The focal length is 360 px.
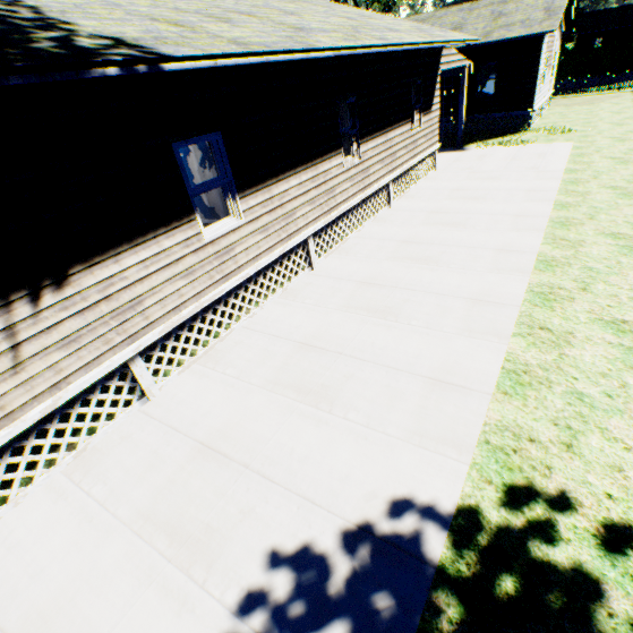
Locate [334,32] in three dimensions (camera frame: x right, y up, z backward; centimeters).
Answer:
(40, 616, -796)

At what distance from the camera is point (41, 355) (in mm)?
4749

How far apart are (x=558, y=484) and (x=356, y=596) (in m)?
2.51

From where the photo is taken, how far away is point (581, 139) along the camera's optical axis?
16980 mm

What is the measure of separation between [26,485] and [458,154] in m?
20.1

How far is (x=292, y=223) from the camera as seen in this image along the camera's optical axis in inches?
331

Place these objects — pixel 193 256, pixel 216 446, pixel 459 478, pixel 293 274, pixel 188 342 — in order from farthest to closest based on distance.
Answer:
pixel 293 274 → pixel 188 342 → pixel 193 256 → pixel 216 446 → pixel 459 478

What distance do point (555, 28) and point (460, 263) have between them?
16785mm

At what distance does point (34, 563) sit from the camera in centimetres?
419

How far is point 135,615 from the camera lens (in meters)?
3.57

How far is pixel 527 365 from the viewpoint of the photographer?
5465 mm

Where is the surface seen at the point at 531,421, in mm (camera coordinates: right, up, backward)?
(2829, -1386, -4620)

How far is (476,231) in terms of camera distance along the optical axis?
9.94 m

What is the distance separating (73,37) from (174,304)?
139 inches

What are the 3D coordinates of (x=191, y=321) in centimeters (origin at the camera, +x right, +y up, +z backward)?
(-226, -9, -670)

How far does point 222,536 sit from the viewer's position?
4072mm

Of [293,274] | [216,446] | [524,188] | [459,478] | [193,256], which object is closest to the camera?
[459,478]

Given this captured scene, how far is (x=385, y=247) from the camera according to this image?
9.99 m

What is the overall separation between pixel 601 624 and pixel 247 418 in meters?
4.44

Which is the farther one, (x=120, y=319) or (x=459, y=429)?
(x=120, y=319)

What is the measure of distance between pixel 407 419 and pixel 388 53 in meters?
10.8

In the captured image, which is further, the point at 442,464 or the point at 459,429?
the point at 459,429

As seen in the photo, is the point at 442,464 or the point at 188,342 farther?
the point at 188,342
